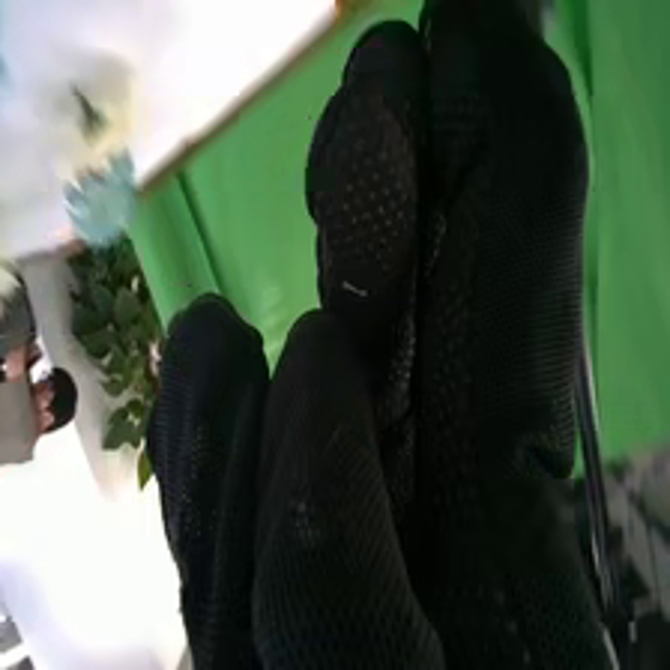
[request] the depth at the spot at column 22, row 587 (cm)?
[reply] About 261.0 cm
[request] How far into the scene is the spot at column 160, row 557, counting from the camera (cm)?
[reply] About 291.2 cm
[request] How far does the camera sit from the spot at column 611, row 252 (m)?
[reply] About 1.146 m
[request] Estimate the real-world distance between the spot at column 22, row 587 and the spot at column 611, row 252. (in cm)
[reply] About 390.2 cm
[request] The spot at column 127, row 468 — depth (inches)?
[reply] About 109.4 in
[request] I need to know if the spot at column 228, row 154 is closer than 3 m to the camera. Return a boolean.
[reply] True
